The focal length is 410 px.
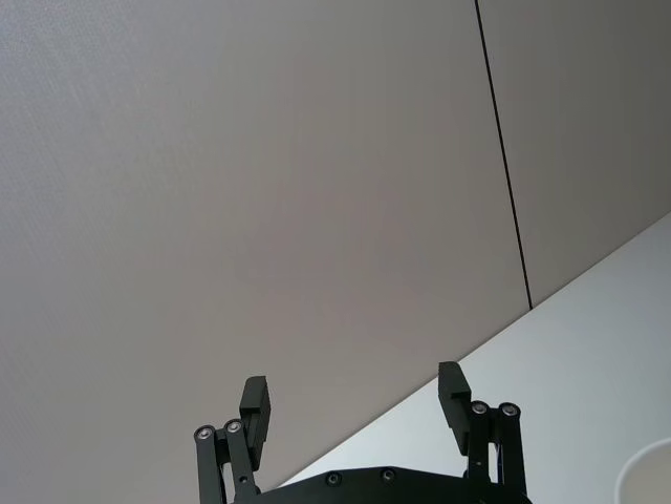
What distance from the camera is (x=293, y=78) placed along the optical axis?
1.042 ft

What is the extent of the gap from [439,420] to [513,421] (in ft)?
0.791

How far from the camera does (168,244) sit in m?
0.290

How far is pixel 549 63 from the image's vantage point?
17.87 inches

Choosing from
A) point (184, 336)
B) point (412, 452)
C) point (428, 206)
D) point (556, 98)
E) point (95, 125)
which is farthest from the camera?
point (556, 98)

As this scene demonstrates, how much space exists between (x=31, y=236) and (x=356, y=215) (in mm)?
234

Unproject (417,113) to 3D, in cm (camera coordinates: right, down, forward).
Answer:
(7.4, -12.1, 37.9)

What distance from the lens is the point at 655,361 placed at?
14.67 inches

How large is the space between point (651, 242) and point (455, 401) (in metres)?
0.557

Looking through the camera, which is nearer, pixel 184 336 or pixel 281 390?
pixel 184 336

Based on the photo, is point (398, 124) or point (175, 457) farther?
point (398, 124)

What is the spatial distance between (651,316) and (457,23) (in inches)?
14.10

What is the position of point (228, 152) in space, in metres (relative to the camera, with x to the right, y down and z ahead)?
(-0.080, -0.068, 0.301)

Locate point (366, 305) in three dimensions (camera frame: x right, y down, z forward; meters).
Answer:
(0.027, 0.054, 0.378)

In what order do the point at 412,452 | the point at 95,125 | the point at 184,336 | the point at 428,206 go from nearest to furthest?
the point at 95,125 → the point at 184,336 → the point at 412,452 → the point at 428,206

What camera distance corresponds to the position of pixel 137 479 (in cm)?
29.8

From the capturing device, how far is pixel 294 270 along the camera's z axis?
1.113 ft

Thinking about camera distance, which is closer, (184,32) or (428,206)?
(184,32)

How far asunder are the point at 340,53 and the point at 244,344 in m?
0.246

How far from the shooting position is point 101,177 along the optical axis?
265mm

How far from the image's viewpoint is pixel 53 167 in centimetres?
25.2

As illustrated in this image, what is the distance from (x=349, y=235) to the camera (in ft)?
1.184

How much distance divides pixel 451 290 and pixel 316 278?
0.157m
